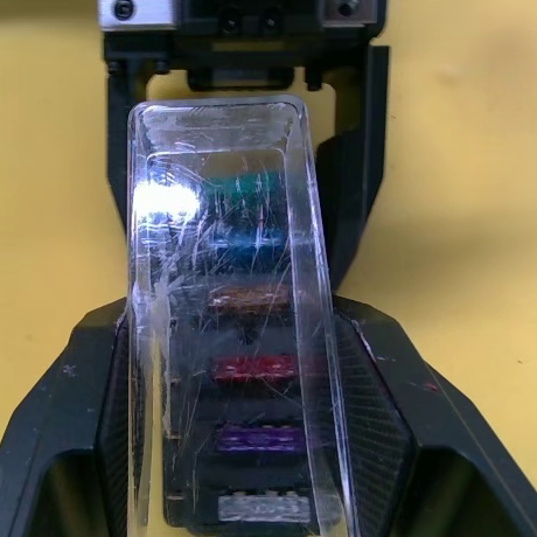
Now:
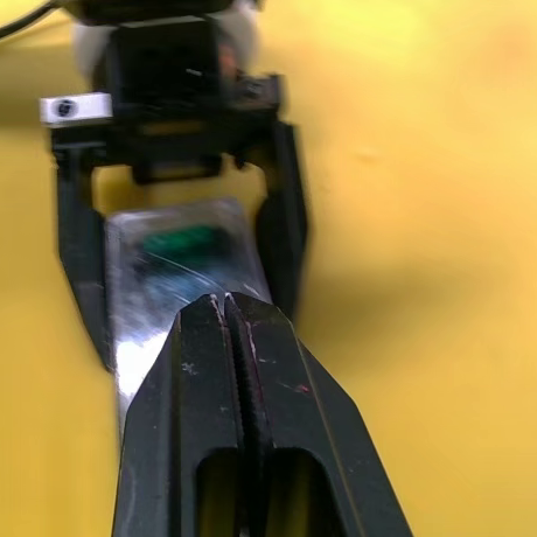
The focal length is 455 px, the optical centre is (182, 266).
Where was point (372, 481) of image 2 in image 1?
on the gripper
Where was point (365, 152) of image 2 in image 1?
[446, 70]
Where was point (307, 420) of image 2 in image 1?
on the gripper
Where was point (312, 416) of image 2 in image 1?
on the gripper
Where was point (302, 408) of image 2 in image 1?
on the gripper
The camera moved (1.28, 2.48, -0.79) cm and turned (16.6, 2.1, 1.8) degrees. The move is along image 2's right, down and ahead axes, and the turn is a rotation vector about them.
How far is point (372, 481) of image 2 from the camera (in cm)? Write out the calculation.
Match in image 1: it moves with the camera, so can't triangulate
Estimated depth ≈ 5.7 cm
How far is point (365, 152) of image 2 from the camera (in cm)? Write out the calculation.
Match in image 1: (446, 70)
Lens distortion: too large to triangulate
Estimated depth ≈ 20.0 cm
